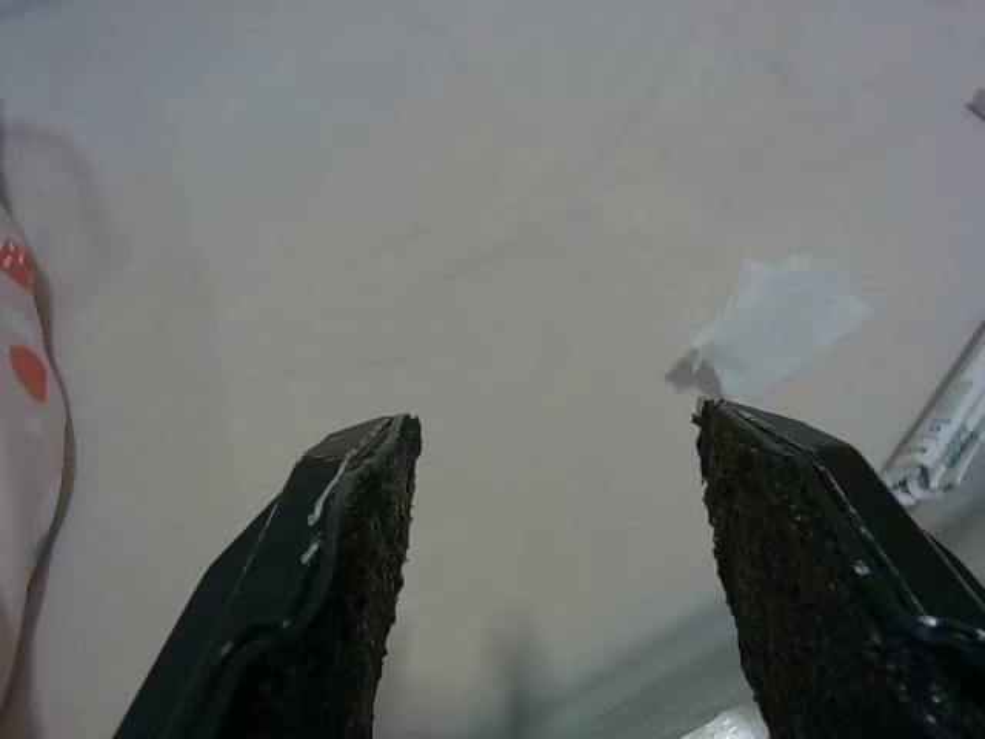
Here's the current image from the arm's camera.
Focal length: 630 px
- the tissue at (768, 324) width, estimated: 5.8 centimetres
